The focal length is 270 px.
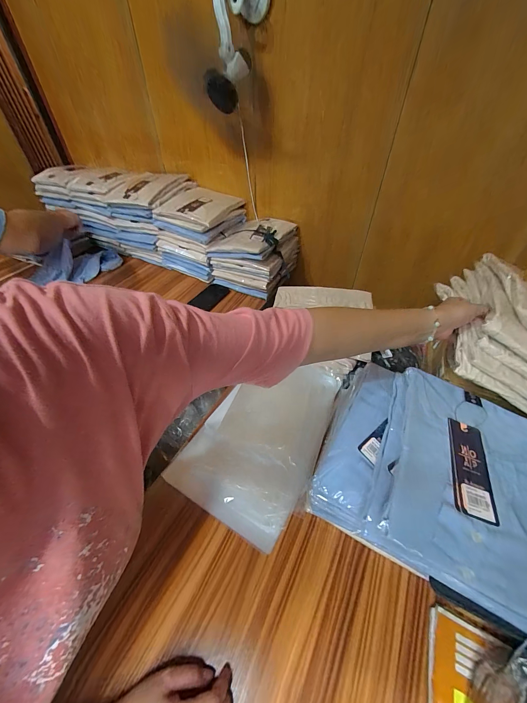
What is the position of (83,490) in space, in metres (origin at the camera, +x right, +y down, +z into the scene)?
(-0.131, 0.101, 0.196)

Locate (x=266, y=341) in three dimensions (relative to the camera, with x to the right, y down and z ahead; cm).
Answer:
(0.4, -1.1, 30.2)

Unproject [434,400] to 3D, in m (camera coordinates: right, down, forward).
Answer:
(0.250, 0.071, 0.392)

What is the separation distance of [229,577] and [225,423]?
0.803 feet

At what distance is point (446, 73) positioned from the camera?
0.62 meters

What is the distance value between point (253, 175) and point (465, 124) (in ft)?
1.98

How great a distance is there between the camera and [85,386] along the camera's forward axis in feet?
0.60

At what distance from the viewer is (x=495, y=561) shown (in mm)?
281

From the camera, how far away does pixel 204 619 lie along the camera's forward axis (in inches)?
14.86

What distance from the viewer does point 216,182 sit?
3.371 ft

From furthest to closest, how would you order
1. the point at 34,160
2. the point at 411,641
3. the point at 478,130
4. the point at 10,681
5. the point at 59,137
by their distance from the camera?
the point at 34,160 > the point at 59,137 > the point at 478,130 > the point at 411,641 > the point at 10,681

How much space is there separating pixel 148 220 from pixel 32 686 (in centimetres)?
104.4

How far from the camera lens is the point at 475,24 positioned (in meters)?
0.55

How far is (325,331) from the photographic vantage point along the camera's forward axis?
36.3cm

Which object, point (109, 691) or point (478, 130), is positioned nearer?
point (109, 691)

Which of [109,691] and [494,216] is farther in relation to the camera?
[494,216]

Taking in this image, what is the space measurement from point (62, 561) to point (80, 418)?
0.356ft

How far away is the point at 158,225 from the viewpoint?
926mm

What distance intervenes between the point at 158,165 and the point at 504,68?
3.878 ft

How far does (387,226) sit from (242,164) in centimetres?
54.5

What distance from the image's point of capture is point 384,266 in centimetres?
103.6

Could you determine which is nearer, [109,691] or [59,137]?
[109,691]

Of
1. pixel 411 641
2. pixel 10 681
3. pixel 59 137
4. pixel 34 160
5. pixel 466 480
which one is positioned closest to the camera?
pixel 10 681
